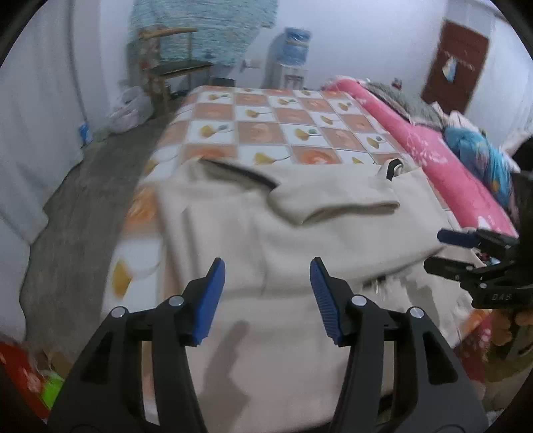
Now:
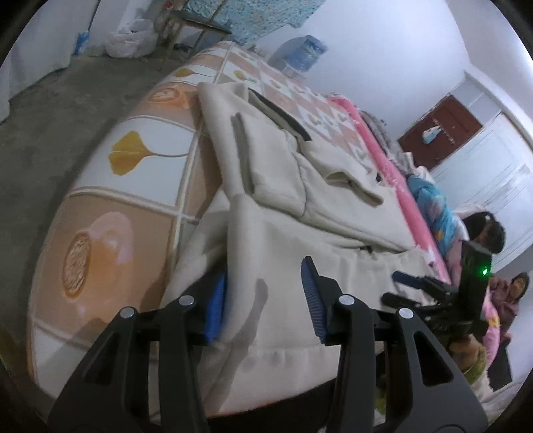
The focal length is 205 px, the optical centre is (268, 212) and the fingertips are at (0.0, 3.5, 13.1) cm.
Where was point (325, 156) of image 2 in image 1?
[299, 196]
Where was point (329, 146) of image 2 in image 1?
[307, 177]
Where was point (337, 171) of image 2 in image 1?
[315, 210]
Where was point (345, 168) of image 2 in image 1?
[328, 199]
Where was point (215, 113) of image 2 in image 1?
[167, 219]
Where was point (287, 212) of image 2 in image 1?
[246, 294]
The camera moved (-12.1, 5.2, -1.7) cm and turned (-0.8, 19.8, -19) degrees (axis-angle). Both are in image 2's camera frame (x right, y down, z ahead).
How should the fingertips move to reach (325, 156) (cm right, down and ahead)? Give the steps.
Same point in image 1: (299, 196)
Lens distortion: small
Without the rotation = (299, 196) rotated by (0.8, -19.8, 19) degrees = (233, 192)
Parallax in x = 233 - 325 = -92 px
Pixels from centre = 233 - 268 = -35 px
Depth = (focal length * move right - pixels from centre * move ahead) / parallax = (205 * (-12.1) - (-35) * (-1.7)) / (-92) = (-2480.5 - 59.5) / (-92) = -2540 / (-92) = 27.6 cm
Right of the camera: about 8.2 cm
Down from the camera: about -8.0 cm
Offset = (right, down, depth) - fingertips = (8.2, -8.0, 27.6) - (0.0, 3.5, 13.1) = (8.2, -11.5, 14.5) cm
Between the fingers? no
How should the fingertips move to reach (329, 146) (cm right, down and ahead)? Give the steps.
Same point in image 1: (307, 177)
Lens distortion: small
Without the rotation = (307, 177) rotated by (0.8, -19.8, 19) degrees = (246, 177)
Parallax in x = 246 - 329 = -83 px
Pixels from centre = 246 - 268 = -22 px
Depth = (focal length * move right - pixels from centre * move ahead) / parallax = (205 * (-12.1) - (-22) * (-1.7)) / (-83) = (-2480.5 - 37.4) / (-83) = -2517.9 / (-83) = 30.3 cm
Right of the camera: about 9.8 cm
Down from the camera: about -10.5 cm
Offset = (right, down, depth) - fingertips = (9.8, -10.5, 30.3) - (0.0, 3.5, 13.1) = (9.8, -14.0, 17.2) cm
Between the fingers? no
